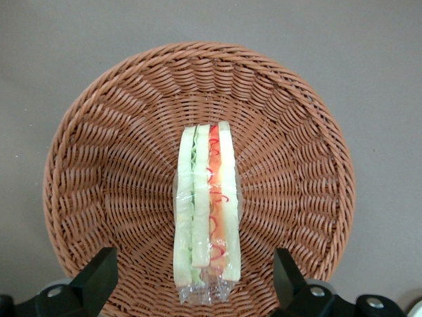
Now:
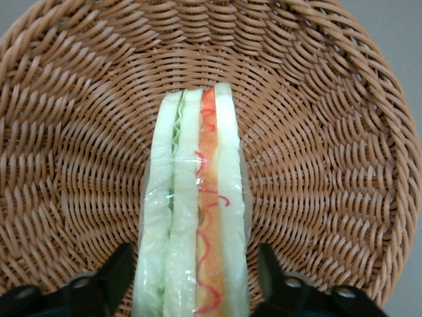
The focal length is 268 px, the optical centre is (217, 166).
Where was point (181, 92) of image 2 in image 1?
[195, 127]
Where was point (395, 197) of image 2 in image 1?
[338, 199]
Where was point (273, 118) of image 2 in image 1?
[258, 144]
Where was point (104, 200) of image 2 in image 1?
[137, 201]
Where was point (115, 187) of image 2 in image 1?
[145, 191]
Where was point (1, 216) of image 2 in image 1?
[68, 210]
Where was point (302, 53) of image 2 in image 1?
[277, 102]
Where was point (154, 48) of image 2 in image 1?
[176, 95]
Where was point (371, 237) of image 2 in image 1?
[325, 227]
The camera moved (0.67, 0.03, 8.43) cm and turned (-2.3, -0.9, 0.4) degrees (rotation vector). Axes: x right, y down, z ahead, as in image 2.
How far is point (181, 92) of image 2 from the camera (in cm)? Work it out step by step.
Match in image 1: (195, 127)
Lens distortion: small
Without the rotation = (195, 127) rotated by (2.3, 0.9, -0.4) degrees = (199, 116)
Disparity in y = 116 - 92 = 24 px
Pixels from centre = 116 - 166 = -50 px
Depth = (focal length * move down - pixels from centre * move ahead) / disparity = (268 * 0.03 - (-50) * 8.43) / 24 = (8.04 - (-421.5)) / 24 = 429.54 / 24 = 17.9 cm
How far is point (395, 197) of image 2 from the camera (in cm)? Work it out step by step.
Match in image 1: (338, 199)
Lens distortion: small
Without the rotation = (338, 199) rotated by (2.3, 0.9, -0.4) degrees = (343, 187)
Disparity in x = 343 - 395 = -52 px
Pixels from centre = 343 - 217 = 126 px
Depth = (focal length * move right - pixels from centre * move ahead) / disparity = (268 * 0.67 - 126 * 8.43) / (-52) = (179.56 - 1062.18) / (-52) = -882.62 / (-52) = 17.0 cm
